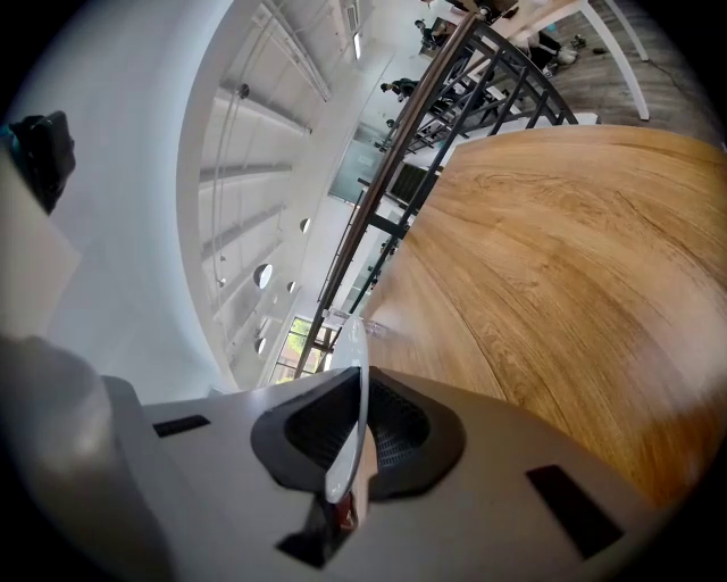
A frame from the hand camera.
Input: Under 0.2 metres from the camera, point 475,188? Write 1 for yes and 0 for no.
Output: 0
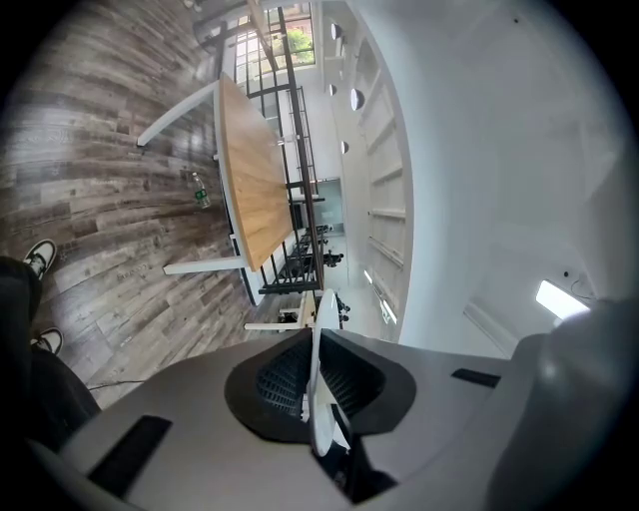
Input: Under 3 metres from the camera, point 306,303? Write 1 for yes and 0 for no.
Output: 1
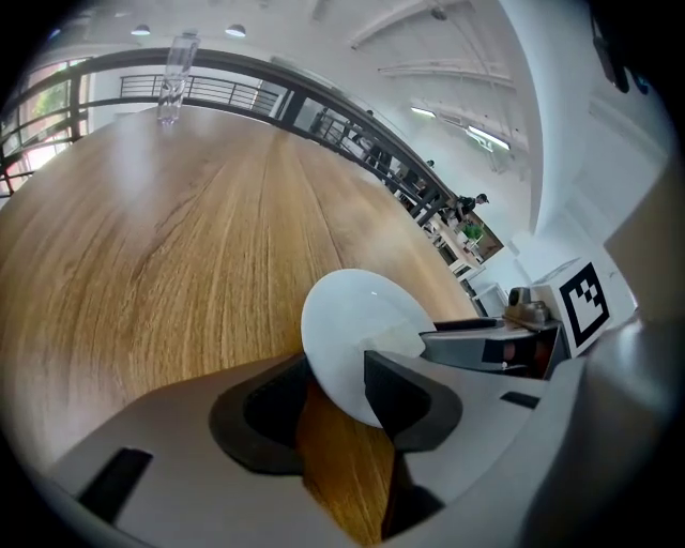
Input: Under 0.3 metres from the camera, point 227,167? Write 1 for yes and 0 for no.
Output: 1
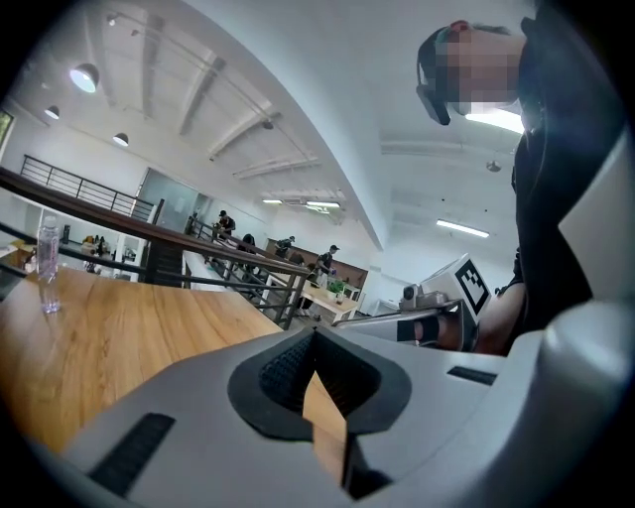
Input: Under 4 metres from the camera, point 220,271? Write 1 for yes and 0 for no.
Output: 1
